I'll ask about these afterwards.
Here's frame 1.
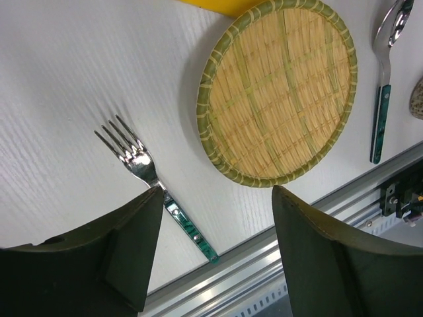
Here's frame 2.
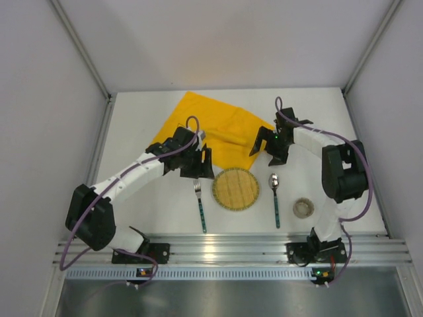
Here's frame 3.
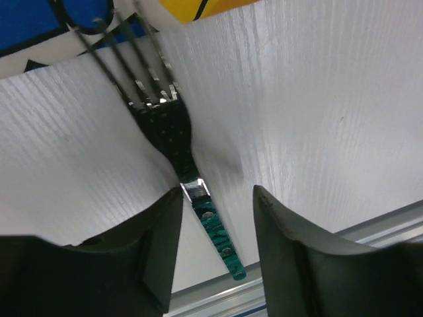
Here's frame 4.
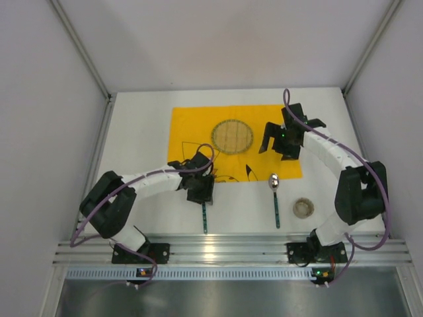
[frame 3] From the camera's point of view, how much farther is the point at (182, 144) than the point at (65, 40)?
40 millimeters behind.
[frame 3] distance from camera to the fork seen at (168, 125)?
Maybe 118 millimeters.
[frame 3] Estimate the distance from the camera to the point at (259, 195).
About 123 millimeters from the camera.
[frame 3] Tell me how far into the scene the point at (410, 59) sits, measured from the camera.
It's roughly 132 millimeters from the lens.
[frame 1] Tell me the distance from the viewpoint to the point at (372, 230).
Its depth is about 446 millimeters.
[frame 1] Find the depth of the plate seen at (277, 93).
252 millimeters or so.
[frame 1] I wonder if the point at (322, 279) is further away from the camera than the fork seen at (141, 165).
No
